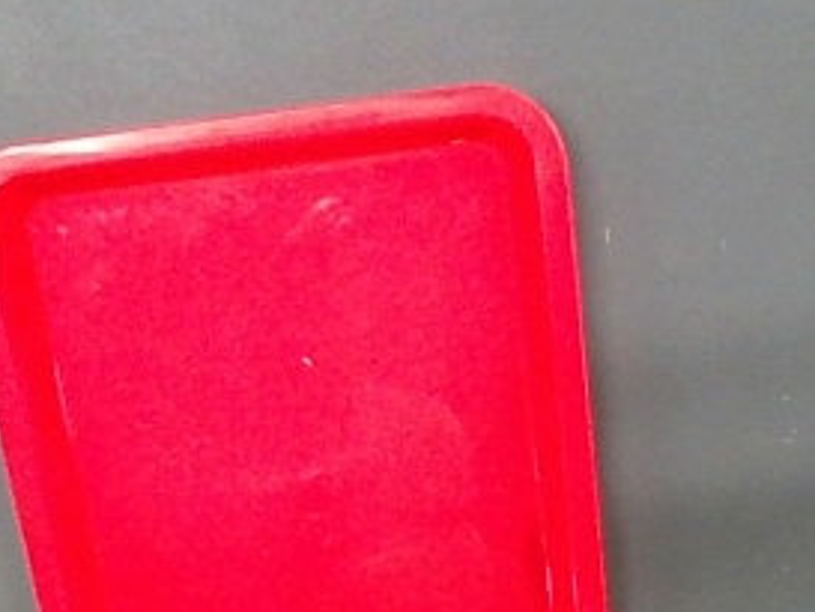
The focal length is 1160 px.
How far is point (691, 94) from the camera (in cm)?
50.7
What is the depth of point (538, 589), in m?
0.57
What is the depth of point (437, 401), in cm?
54.0
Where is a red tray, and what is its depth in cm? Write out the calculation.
Location: (279, 341)
Edges: (17, 499), (588, 422)
Apparent size = sqrt((588 - 17)^2 + (499 - 422)^2) = 576 px
Actual size ≈ 26.3 cm
Depth = focal length * actual size / apparent size = 1160 * 26.3 / 576 = 53.0 cm
